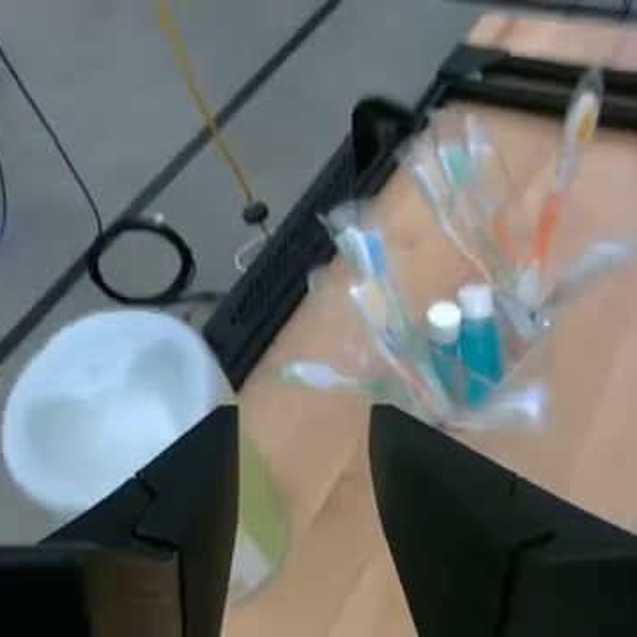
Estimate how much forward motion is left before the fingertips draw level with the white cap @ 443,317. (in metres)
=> 0.263 metres
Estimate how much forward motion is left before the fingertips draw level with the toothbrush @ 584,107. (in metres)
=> 0.299 metres
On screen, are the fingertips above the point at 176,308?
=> no
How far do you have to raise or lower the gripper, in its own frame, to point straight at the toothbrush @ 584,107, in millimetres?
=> up: 62 millimetres
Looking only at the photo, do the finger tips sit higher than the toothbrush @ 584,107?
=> no
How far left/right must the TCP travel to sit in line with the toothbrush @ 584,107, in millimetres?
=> right: 207 millimetres
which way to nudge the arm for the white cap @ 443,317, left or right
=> right
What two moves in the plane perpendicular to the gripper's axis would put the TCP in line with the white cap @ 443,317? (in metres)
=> right: 0.118 metres, then down: 0.070 metres
